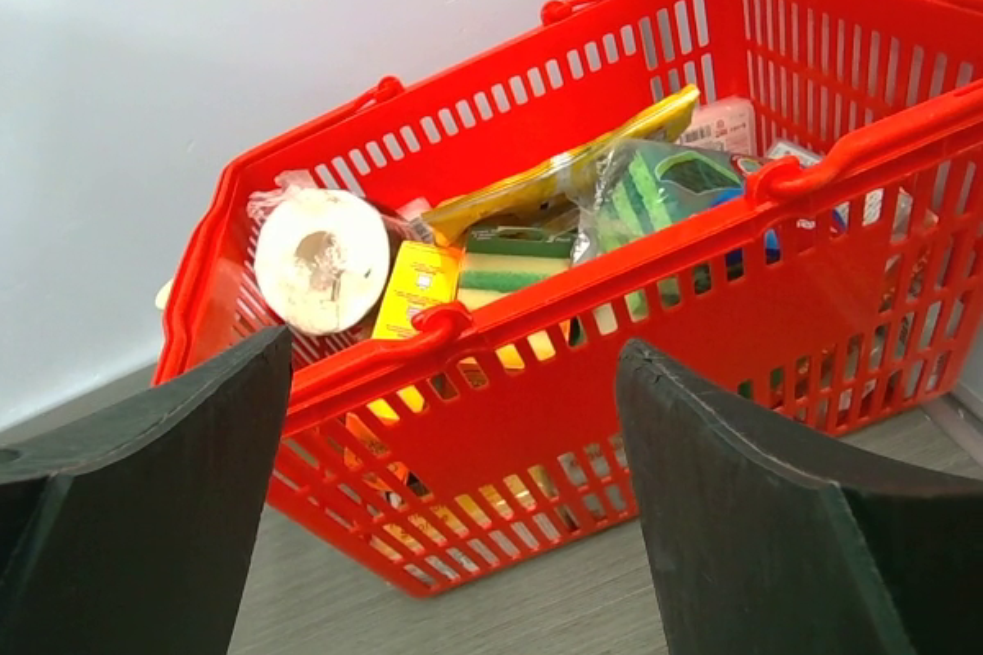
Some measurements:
How far is the red basket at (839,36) beyond where the jaws currently end, along the gripper axis? Round it.
Answer: About 29 centimeters.
Is the gripper currently to the right of the red basket, so that it must move left? Return a boolean.
Answer: False
